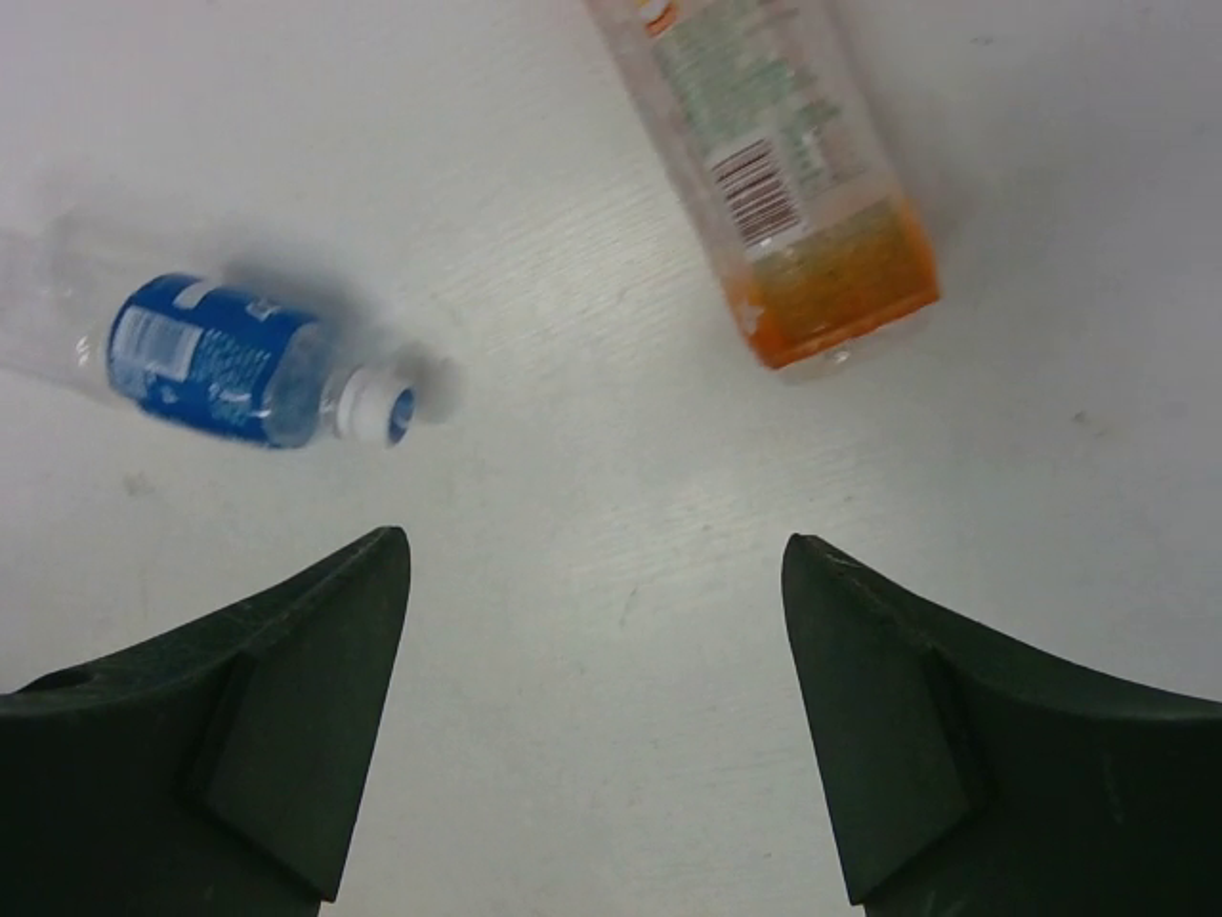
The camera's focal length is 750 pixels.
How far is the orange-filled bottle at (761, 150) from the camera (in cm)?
22.3
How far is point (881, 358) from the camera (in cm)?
28.5
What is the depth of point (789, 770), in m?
0.354
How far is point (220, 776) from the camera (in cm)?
7.8
